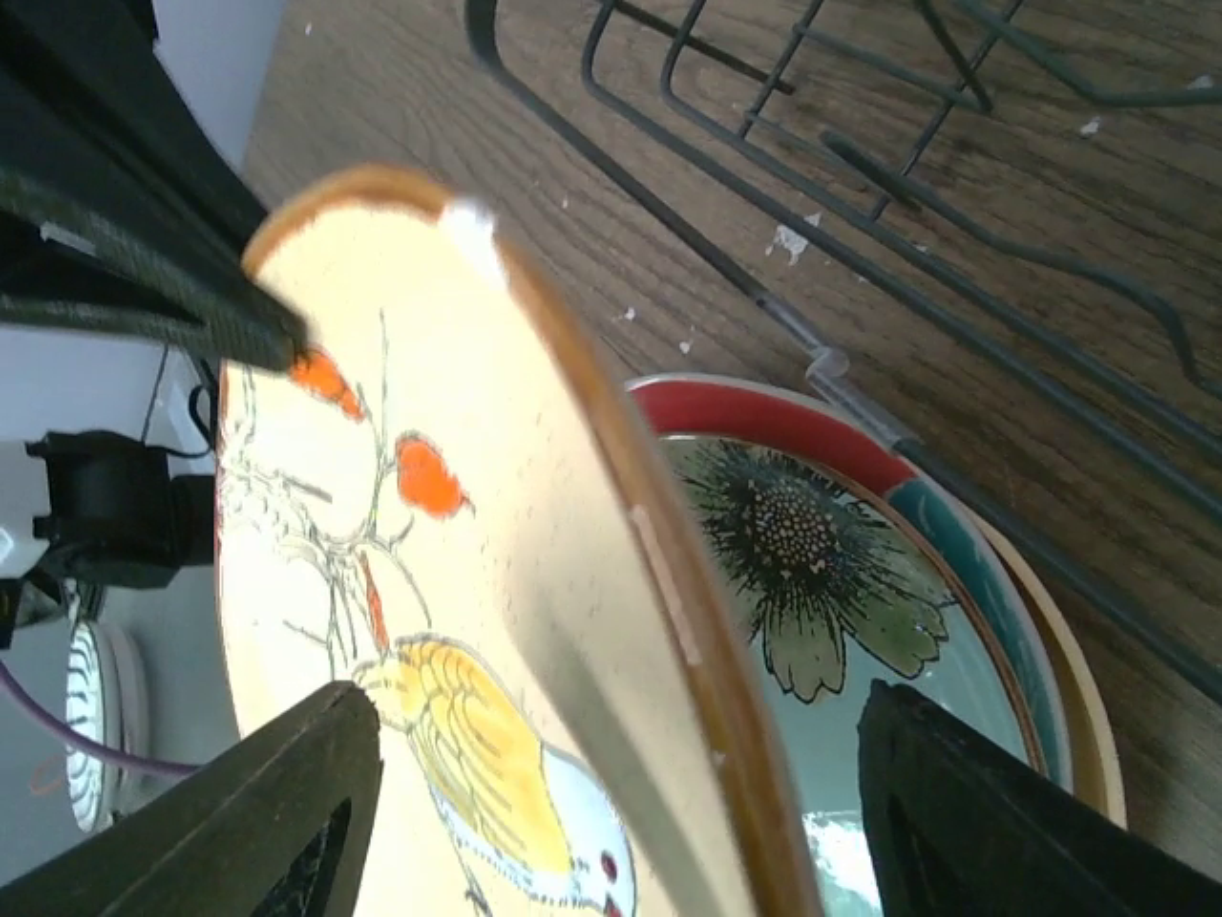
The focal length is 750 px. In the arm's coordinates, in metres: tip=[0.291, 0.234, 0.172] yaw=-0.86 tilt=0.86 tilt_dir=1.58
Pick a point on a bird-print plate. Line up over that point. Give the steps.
Bird-print plate: pixel (455, 533)
Spot straight below the gripper: (619, 727)
Gap right in the image: about -0.037 m
Gap up in the image: about 0.024 m
Image right, in the arm's axes = (cos(yaw), sin(yaw)) = (cos(-0.86), sin(-0.86)) = (0.652, -0.758)
Image up, in the arm's axes = (-sin(yaw), cos(yaw)) = (0.758, 0.652)
Move = gap right * image right + gap up * image up = -0.037 * (0.652, -0.758) + 0.024 * (0.758, 0.652) = (-0.006, 0.044) m
Target = tip + move = (0.291, 0.234) + (-0.006, 0.044) = (0.285, 0.278) m
Length of the move = sqrt((-0.006)^2 + 0.044^2) = 0.044 m
Lined up to begin with (within 0.02 m)? 0.044 >= 0.02, so no
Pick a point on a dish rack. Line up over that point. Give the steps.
Dish rack: pixel (965, 90)
Spot straight below the gripper: (619, 727)
Gap right in the image: about 0.001 m
Gap up in the image: about 0.153 m
Image right, in the arm's axes = (cos(yaw), sin(yaw)) = (cos(-0.86), sin(-0.86)) = (0.652, -0.758)
Image up, in the arm's axes = (-sin(yaw), cos(yaw)) = (0.758, 0.652)
Move = gap right * image right + gap up * image up = 0.001 * (0.652, -0.758) + 0.153 * (0.758, 0.652) = (0.117, 0.099) m
Target = tip + move = (0.291, 0.234) + (0.117, 0.099) = (0.408, 0.333) m
Length of the move = sqrt(0.117^2 + 0.099^2) = 0.153 m
Lined up to begin with (within 0.02 m)? 0.153 >= 0.02, so no
